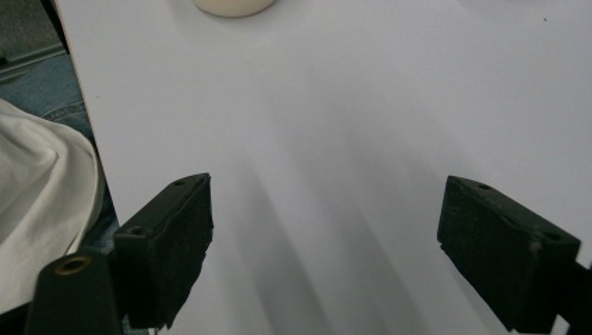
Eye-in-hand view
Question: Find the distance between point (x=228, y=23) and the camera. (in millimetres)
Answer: 183

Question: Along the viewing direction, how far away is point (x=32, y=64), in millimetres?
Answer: 1005

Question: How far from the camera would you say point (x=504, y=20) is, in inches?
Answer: 6.9

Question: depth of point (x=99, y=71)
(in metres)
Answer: 0.171

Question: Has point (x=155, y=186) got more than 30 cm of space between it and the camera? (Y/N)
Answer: N

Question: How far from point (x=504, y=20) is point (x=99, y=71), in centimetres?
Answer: 23.4

